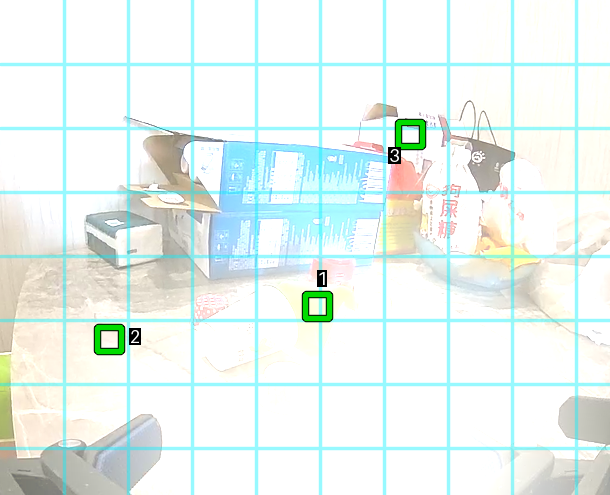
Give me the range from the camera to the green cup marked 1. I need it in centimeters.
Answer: 43.8 centimeters, roughly.
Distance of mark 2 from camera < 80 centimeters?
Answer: yep
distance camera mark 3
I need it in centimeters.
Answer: 93.7 centimeters from the camera.
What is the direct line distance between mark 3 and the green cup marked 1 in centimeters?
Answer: Looks like 64.0 centimeters.
